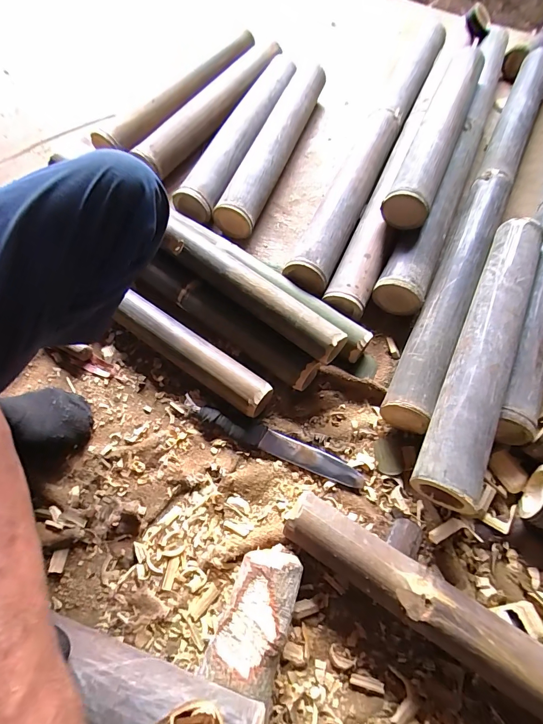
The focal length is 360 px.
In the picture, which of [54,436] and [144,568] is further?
[54,436]

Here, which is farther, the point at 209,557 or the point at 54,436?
the point at 54,436

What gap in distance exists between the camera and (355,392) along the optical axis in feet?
1.867

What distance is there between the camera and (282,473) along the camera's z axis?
52.1 cm

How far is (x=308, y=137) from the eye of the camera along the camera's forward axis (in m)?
0.869

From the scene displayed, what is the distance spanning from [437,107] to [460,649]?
0.872 meters

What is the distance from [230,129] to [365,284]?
0.467 meters

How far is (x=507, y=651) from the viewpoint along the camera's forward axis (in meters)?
0.356

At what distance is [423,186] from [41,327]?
59.2 cm

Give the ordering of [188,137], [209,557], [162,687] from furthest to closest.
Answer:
[188,137] → [209,557] → [162,687]

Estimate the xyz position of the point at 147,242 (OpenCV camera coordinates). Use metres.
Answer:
(-0.138, -0.133, 0.403)

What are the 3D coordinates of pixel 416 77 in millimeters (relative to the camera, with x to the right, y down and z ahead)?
(327, -640, 815)

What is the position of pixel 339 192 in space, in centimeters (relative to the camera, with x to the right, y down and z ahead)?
(12.4, -30.8, 66.0)

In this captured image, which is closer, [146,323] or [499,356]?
[499,356]

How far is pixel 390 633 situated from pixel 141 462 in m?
0.390

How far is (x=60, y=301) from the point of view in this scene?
0.375 meters

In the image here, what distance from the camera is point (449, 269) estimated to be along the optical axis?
0.602m

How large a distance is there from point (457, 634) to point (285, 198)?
774 millimetres

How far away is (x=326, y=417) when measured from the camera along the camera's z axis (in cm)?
55.9

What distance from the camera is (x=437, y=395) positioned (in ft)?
1.616

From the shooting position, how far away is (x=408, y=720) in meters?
0.398

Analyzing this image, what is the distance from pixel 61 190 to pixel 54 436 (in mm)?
341

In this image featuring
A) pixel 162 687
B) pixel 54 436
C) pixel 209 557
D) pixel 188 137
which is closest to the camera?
pixel 162 687
